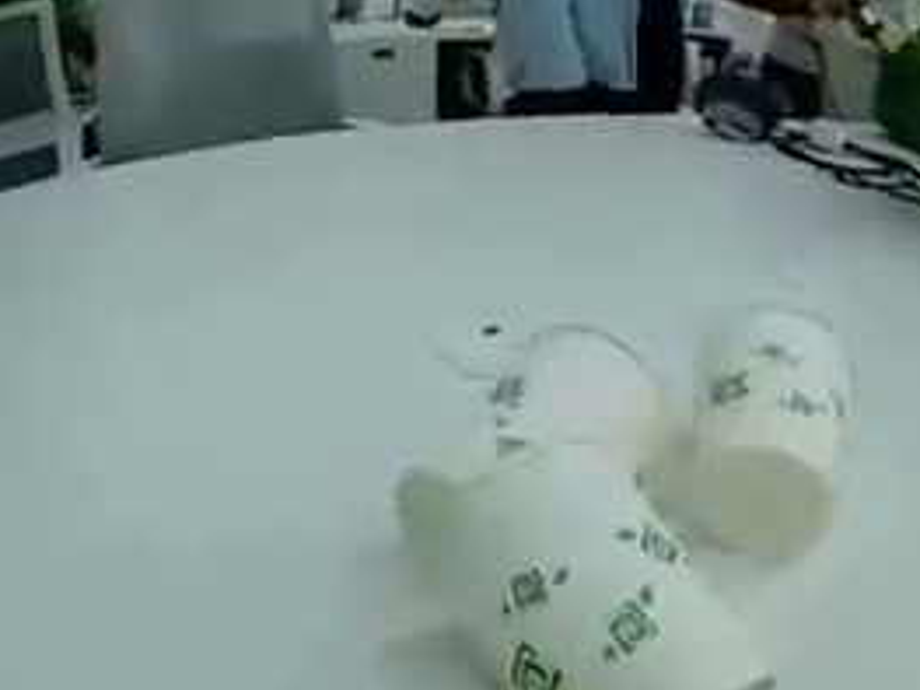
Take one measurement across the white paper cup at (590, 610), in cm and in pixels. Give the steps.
Actual size ~ 5.9 cm
Opposite edges: (497, 682), (678, 544)
Size in pixels = sqrt((678 - 497)**2 + (682 - 544)**2) = 228 px
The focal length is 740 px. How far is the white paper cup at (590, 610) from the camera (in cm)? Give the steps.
Distance = focal length * actual size / size in pixels = 740 * 5.9 / 228 = 19.1 cm
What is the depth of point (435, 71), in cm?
254.2
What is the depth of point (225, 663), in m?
0.208
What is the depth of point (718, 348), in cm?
30.0
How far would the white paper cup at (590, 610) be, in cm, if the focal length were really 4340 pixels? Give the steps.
Distance = focal length * actual size / size in pixels = 4340 * 5.9 / 228 = 112.3 cm
